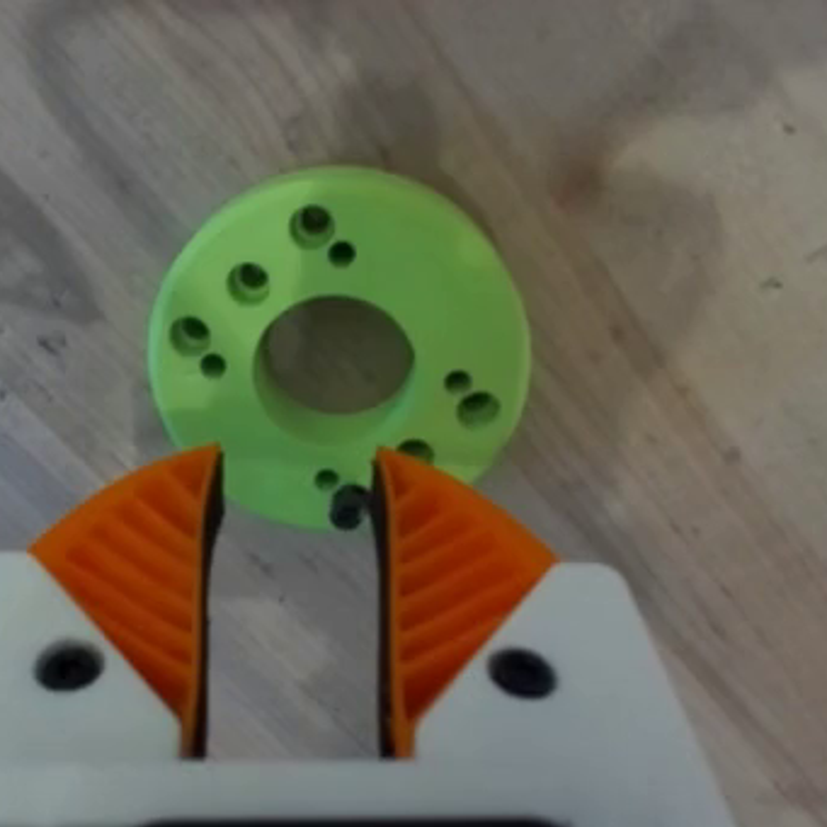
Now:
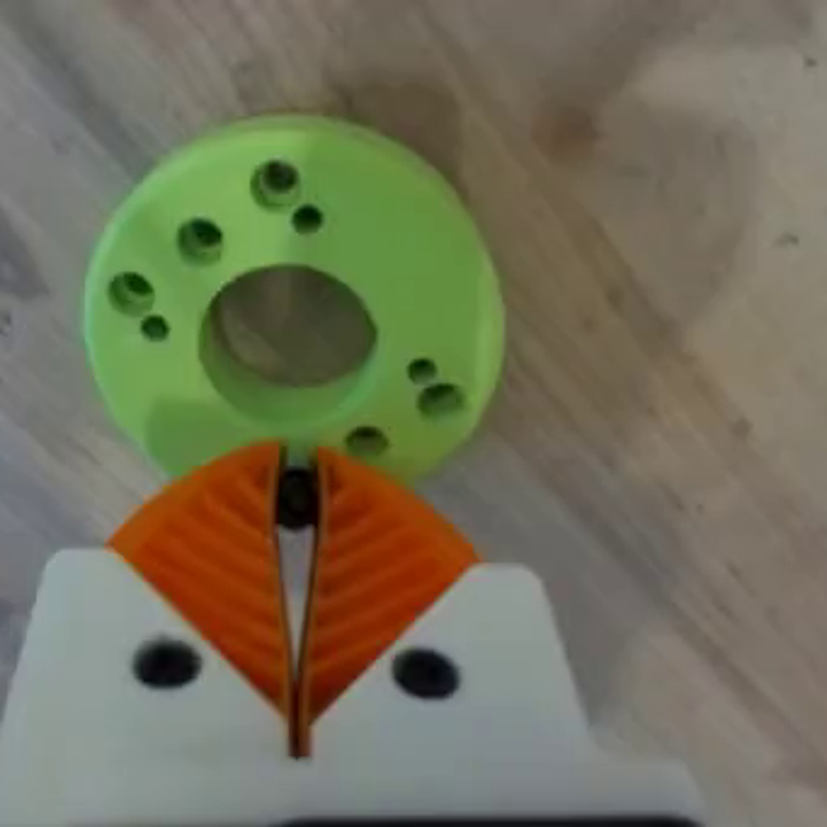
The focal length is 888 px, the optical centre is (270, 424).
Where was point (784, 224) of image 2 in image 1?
[768, 270]
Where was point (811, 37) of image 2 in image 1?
[789, 108]
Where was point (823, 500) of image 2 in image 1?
[807, 526]
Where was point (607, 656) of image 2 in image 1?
hidden
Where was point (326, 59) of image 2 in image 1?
[366, 115]
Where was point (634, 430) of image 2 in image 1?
[635, 456]
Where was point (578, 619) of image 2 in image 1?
hidden
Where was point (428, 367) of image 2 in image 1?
[463, 379]
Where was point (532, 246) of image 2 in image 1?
[544, 285]
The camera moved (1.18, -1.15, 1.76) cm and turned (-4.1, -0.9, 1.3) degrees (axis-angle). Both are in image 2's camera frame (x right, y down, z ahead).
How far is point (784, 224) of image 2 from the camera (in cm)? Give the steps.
In image 1: (768, 270)
Lens distortion: small
Without the rotation = (768, 270) rotated by (4.1, 0.9, -1.3) degrees = (790, 190)
Disparity in y = 190 - 224 = -34 px
Pixels from centre = 190 - 424 = -234 px
Depth = (focal length * move down - pixels from centre * move ahead) / disparity = (888 * (-1.15) - (-234) * 1.76) / (-34) = (-1021.2 - (-411.84)) / (-34) = -609.36 / (-34) = 17.9 cm
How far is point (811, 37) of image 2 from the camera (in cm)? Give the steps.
In image 1: (789, 108)
Lens distortion: small
Without the rotation = (789, 108) rotated by (4.1, 0.9, -1.3) degrees = (815, 18)
Disparity in y = 18 - 37 = -19 px
Pixels from centre = 18 - 424 = -406 px
Depth = (focal length * move down - pixels from centre * move ahead) / disparity = (888 * (-1.15) - (-406) * 1.76) / (-19) = (-1021.2 - (-714.56)) / (-19) = -306.64 / (-19) = 16.1 cm
